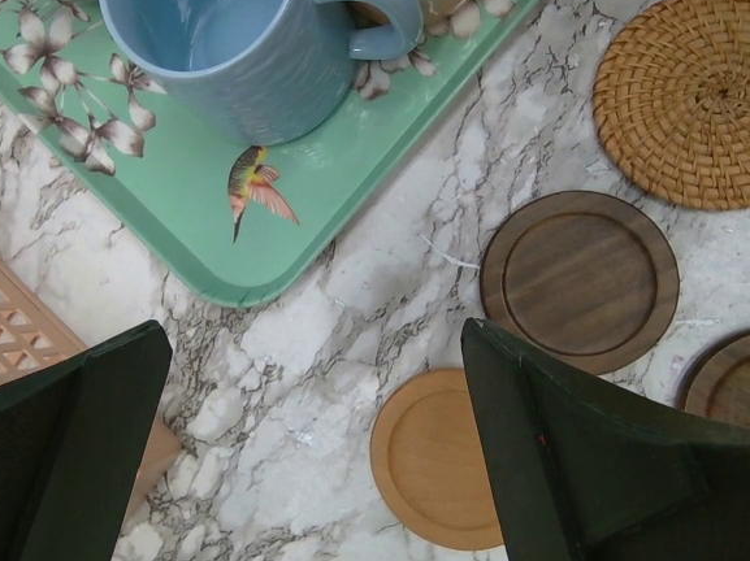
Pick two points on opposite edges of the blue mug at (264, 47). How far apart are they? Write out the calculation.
Real size ≈ 13.0 cm
Endpoints: (120, 47), (413, 47)
Size in pixels = 413 − 120 = 293 px
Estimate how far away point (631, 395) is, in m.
0.09
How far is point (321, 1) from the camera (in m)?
0.21
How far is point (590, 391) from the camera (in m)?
0.09
